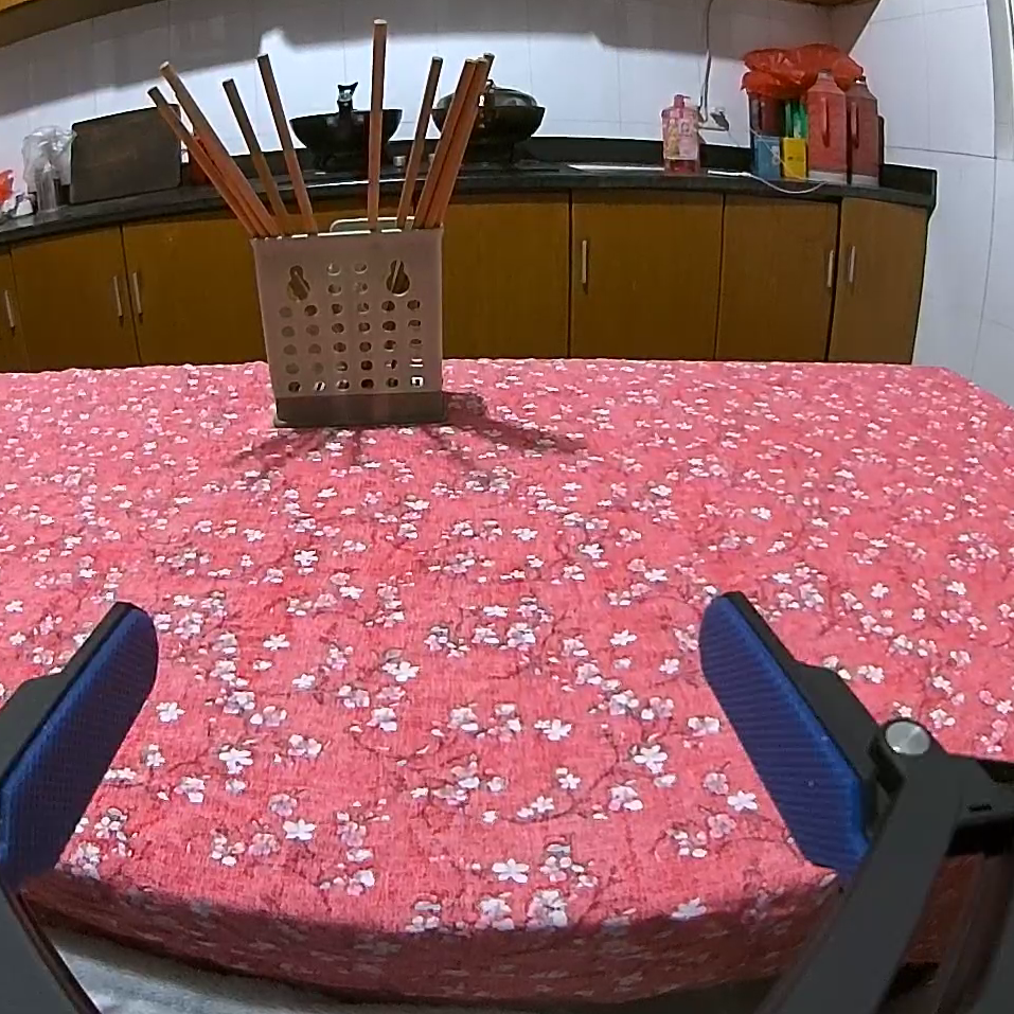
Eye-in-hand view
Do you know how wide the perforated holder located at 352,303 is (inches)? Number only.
5.0

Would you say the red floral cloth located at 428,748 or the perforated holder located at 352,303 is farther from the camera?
perforated holder

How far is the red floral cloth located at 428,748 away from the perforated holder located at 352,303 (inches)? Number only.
12.3

